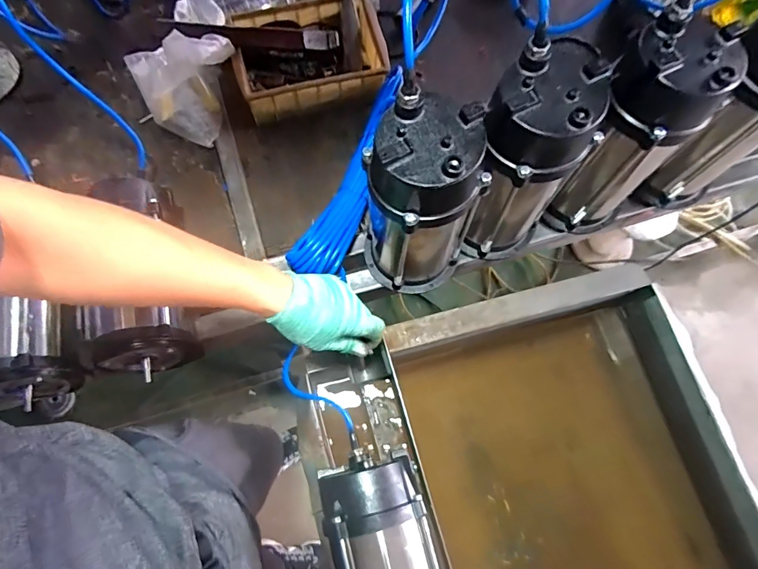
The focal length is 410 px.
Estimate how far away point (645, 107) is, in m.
0.484
